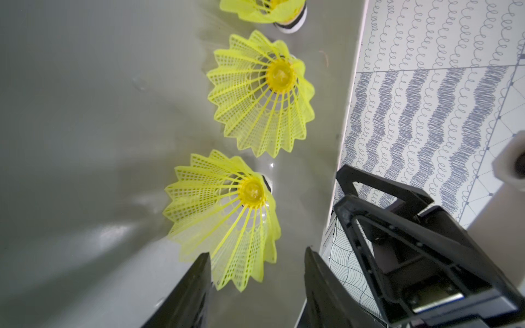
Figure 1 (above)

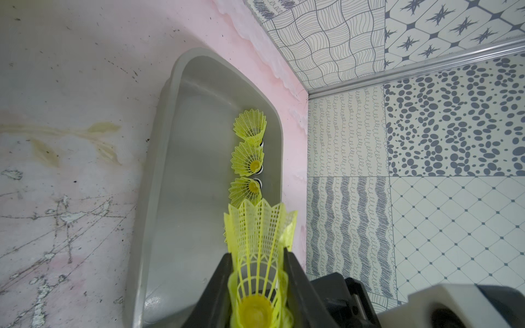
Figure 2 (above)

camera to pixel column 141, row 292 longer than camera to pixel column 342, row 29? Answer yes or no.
no
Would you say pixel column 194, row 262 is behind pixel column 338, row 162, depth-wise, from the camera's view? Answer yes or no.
no
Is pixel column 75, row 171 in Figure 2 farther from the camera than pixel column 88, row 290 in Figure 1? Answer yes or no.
yes
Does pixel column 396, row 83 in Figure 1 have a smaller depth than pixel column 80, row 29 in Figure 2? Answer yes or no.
no
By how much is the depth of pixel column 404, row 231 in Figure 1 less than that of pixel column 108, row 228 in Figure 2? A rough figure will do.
7 centimeters
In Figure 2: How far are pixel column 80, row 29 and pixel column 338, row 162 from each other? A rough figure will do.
74 centimeters
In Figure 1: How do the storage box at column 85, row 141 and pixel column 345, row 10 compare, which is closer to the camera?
the storage box at column 85, row 141
